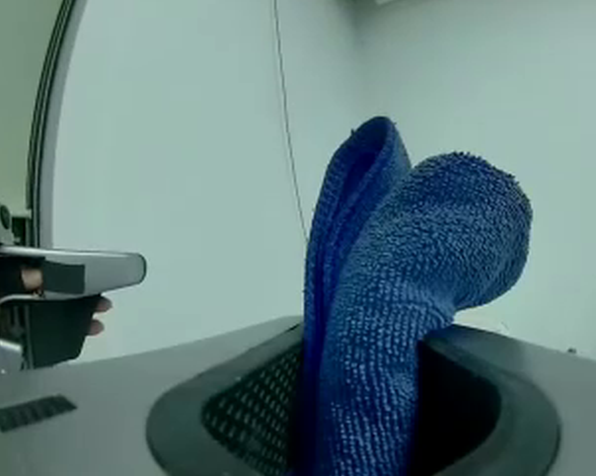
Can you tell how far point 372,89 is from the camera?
The z-distance from the camera to point 372,89 is 79.1 inches.
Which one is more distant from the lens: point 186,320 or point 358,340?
Of point 186,320 and point 358,340, the more distant from the viewpoint is point 186,320.
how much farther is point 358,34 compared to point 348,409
Along the optical axis, point 358,34 is offset behind point 348,409 by 78.7 inches.
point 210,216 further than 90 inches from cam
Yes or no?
no
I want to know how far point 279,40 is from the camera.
Along the camera's viewing axis, point 279,40 is 50.5 inches out.
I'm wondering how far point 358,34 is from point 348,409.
The vector from point 348,409 to point 358,34 has a length of 105.8 inches.
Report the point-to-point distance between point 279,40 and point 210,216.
From point 279,40 to point 210,216 it is 37.6 inches.
